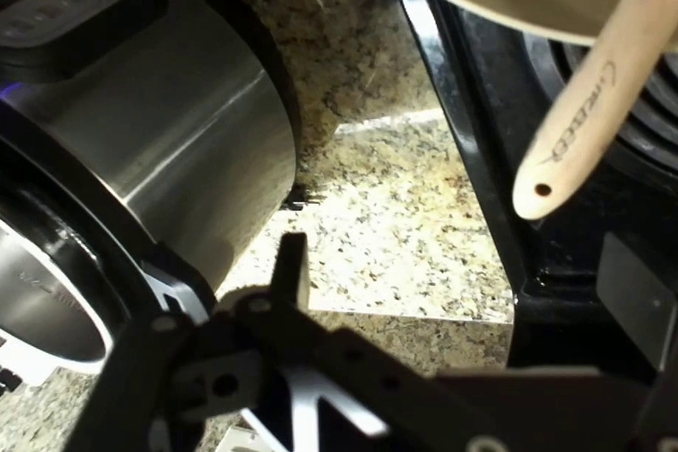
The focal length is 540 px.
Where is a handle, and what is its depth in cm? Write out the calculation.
Location: (588, 112)
Endpoints: (589, 53), (642, 86)
Size in the image = √((642 − 589)² + (86 − 53)²) = 62 px
Physical size ≈ 1.9 cm
Distance from the camera = focal length × physical size ÷ size in the image = 540 × 1.9 ÷ 62 = 16.5 cm
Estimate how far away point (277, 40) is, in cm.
38.6
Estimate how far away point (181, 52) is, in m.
0.308
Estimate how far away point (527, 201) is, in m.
0.176
